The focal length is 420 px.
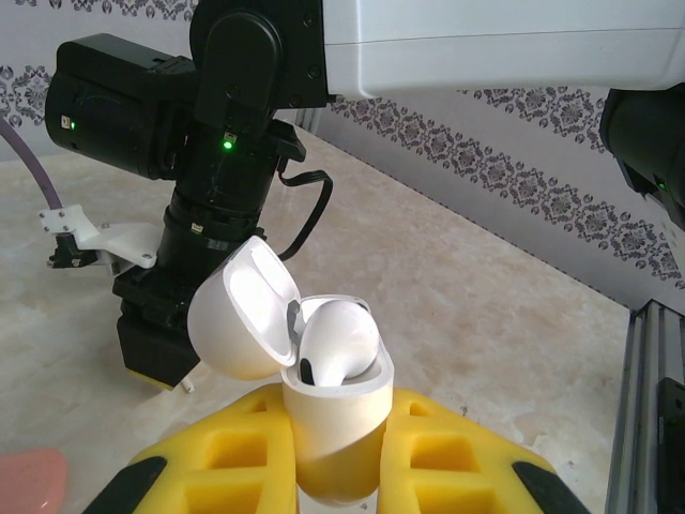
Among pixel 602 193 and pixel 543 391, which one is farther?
pixel 602 193

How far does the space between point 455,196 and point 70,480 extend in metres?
0.718

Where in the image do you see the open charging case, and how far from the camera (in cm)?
[325, 398], 7.0 cm

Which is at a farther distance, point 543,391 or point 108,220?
point 108,220

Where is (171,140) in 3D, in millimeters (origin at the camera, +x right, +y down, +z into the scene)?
(-94, -69, 241)

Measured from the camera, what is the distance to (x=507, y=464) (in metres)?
0.062

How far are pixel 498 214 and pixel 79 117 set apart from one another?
69.1 cm

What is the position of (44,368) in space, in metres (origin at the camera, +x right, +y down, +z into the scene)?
(-0.216, 0.080, 0.309)

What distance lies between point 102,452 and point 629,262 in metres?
0.746

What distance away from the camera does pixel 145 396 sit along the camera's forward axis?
0.313 m

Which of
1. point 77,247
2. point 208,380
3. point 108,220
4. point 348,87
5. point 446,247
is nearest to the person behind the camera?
point 348,87

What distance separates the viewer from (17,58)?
47.1 centimetres

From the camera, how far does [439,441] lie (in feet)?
0.230

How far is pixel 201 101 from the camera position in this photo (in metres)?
0.203

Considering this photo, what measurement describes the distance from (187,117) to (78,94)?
0.188 ft

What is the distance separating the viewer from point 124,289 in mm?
248

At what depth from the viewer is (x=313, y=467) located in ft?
0.247

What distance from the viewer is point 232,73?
193 millimetres
